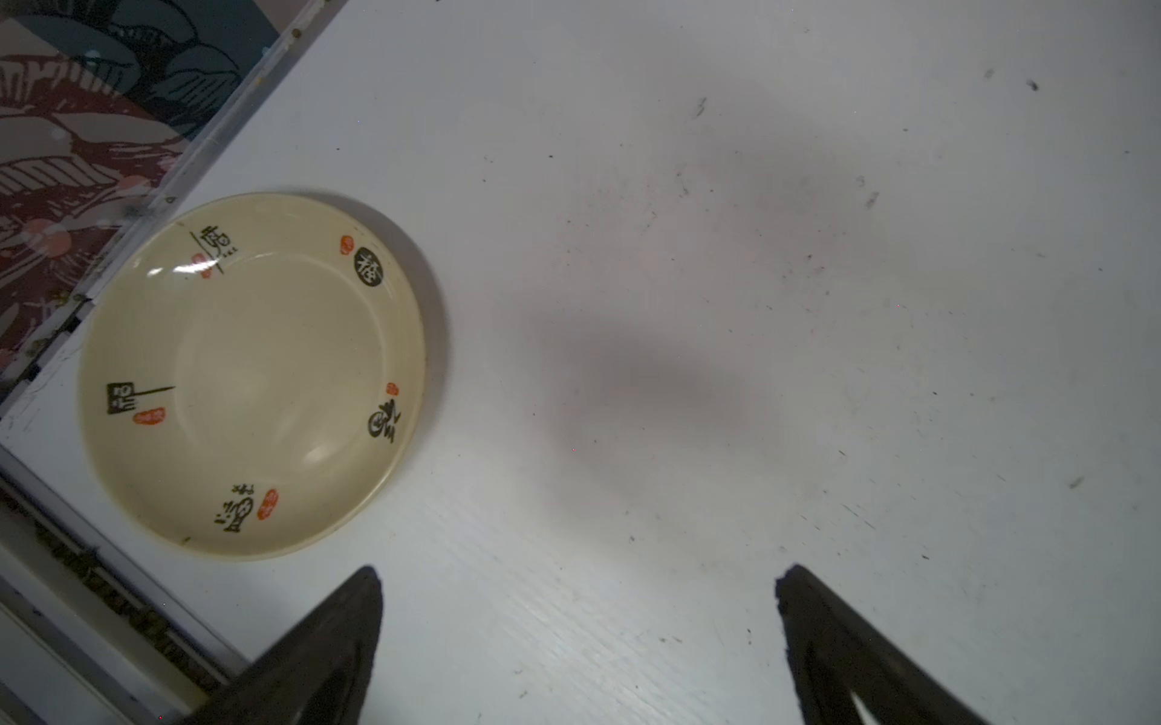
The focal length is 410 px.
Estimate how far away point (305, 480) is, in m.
0.190
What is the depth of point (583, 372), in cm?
19.7
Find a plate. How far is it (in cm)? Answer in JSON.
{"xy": [256, 358], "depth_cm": 19.7}
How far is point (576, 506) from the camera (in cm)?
18.9
